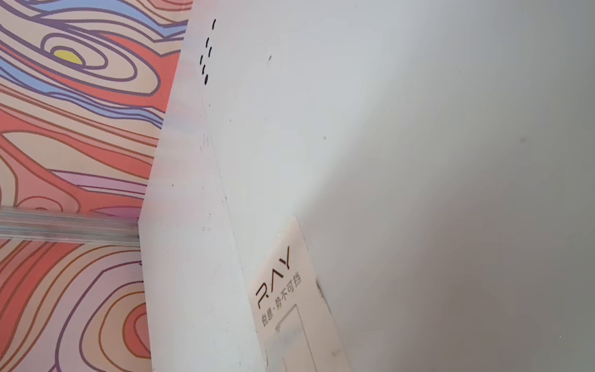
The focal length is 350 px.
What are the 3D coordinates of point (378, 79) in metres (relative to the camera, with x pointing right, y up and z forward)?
(0.027, 0.034, 0.129)

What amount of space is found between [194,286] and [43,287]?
33.7cm

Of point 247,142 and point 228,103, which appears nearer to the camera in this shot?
point 247,142

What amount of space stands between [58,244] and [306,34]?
0.575 metres

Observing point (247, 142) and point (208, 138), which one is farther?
point (208, 138)

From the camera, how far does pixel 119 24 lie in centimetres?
45.0

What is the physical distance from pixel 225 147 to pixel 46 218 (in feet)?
1.489

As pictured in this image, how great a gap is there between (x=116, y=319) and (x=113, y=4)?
40.9 centimetres

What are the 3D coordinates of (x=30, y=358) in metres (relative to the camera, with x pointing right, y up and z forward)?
(-0.350, -0.210, 0.411)

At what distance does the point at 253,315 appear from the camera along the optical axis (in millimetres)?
221

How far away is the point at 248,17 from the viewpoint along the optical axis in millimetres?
273

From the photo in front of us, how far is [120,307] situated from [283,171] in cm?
46.6

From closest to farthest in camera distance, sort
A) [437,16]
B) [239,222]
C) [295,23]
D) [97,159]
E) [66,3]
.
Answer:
[437,16]
[295,23]
[239,222]
[66,3]
[97,159]

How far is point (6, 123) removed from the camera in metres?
0.463

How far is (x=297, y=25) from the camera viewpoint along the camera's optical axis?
0.617ft

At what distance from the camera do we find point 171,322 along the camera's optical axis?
0.364 meters

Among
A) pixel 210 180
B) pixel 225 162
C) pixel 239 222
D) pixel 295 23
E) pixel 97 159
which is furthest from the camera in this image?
pixel 97 159

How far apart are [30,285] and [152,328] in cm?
21.7

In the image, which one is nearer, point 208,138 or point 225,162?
point 225,162

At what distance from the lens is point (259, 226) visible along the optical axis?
0.216 m

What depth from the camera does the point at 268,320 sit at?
198mm

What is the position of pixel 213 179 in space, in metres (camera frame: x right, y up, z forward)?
(-0.074, 0.005, 0.304)

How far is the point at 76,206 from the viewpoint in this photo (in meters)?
0.572
